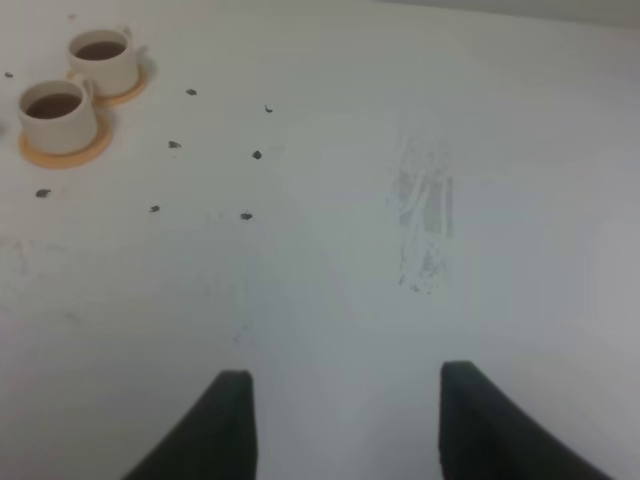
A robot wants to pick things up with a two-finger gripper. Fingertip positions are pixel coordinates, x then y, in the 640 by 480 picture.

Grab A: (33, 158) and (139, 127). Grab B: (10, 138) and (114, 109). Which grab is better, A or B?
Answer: B

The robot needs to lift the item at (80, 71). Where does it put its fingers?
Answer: [[54, 67], [131, 96]]

